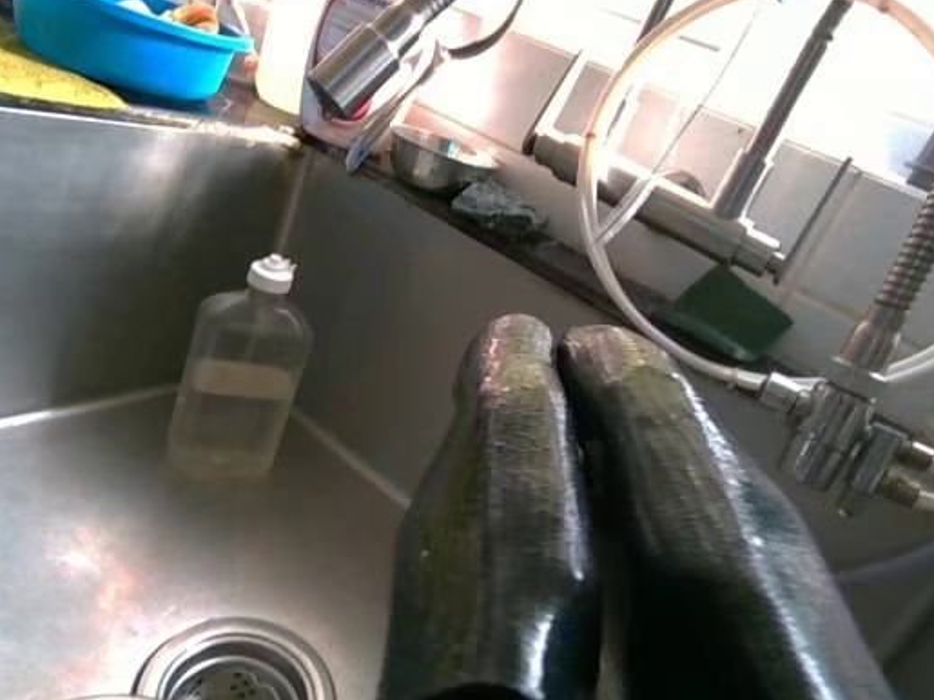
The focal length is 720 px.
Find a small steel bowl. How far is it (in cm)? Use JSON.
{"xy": [437, 164], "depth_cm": 52.7}
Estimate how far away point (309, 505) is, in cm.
54.8
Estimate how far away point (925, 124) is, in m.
0.438
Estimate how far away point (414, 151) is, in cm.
53.3
